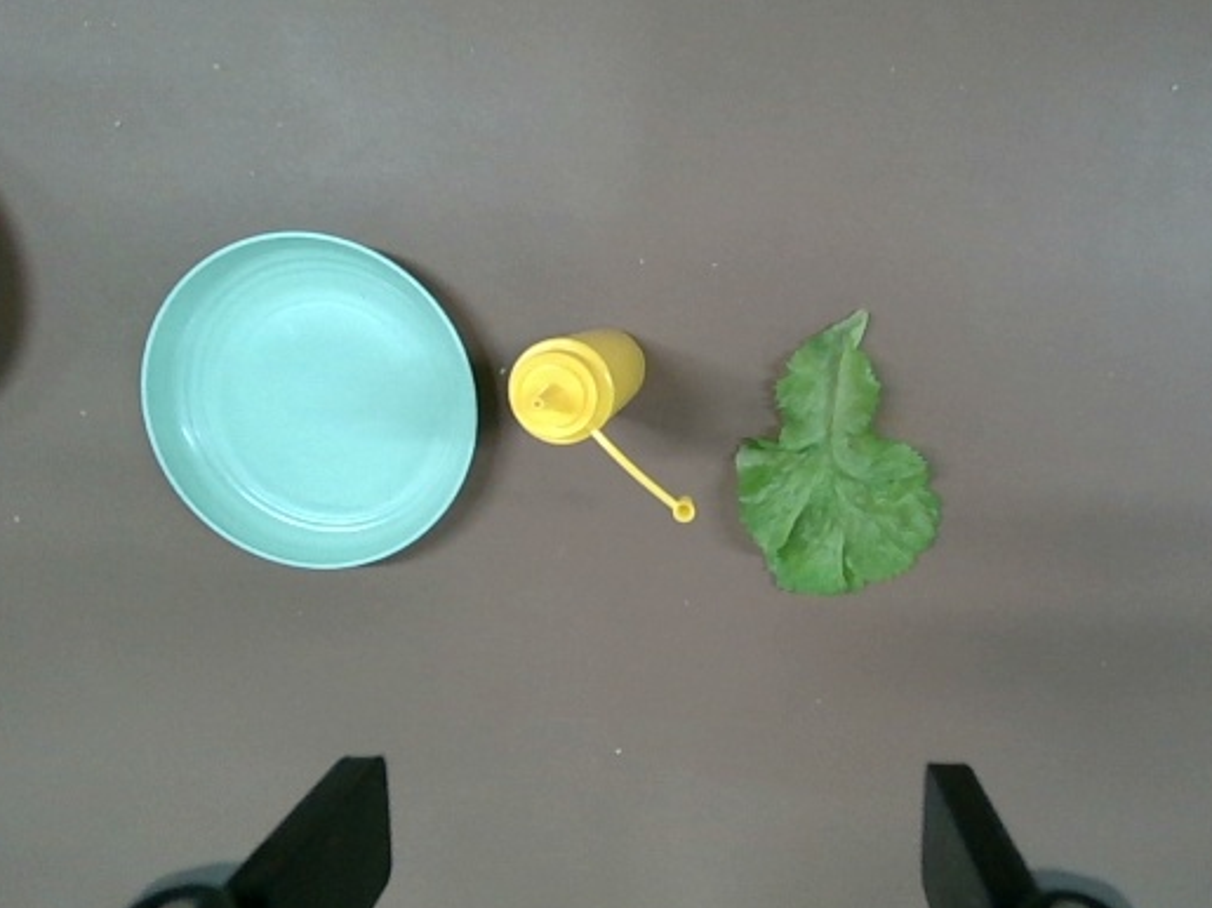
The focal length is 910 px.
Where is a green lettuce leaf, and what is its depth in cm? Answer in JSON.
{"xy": [838, 499], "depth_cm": 54.7}
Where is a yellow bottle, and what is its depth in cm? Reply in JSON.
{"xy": [570, 382], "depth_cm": 39.5}
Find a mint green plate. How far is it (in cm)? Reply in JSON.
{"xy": [304, 382], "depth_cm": 54.6}
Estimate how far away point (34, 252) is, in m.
0.54
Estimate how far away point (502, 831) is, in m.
0.61
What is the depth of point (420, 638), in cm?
58.2
